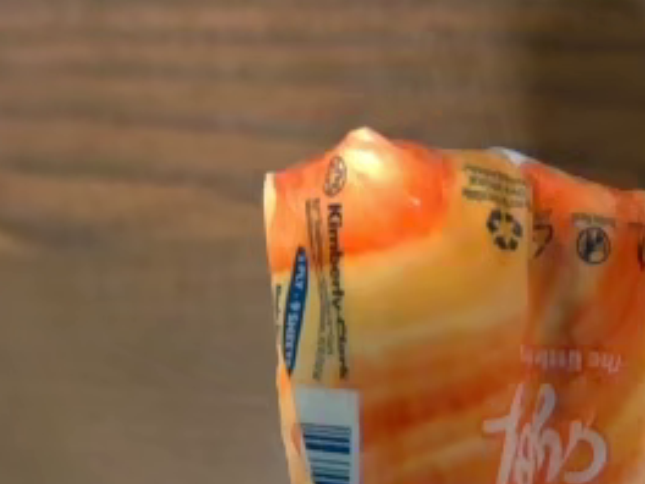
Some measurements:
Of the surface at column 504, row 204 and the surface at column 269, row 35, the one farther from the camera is the surface at column 269, row 35.
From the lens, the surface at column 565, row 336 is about 9.1 centimetres away.
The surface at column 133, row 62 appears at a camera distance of 22.9 centimetres.
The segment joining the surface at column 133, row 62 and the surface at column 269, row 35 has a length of 4.1 centimetres.
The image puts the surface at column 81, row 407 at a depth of 22.5 centimetres.
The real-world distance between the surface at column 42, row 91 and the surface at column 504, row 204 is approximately 18.8 centimetres.
